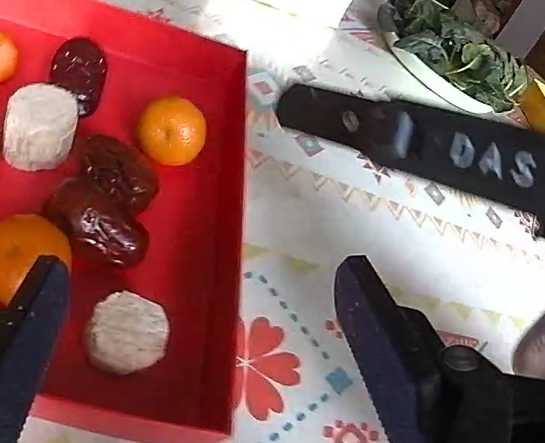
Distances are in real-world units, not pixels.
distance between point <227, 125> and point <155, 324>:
142 mm
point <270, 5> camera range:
428 mm
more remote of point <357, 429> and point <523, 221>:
point <523, 221>
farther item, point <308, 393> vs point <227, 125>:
point <227, 125>
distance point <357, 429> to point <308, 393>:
31 mm
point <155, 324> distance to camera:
175 mm
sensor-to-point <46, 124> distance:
189 mm
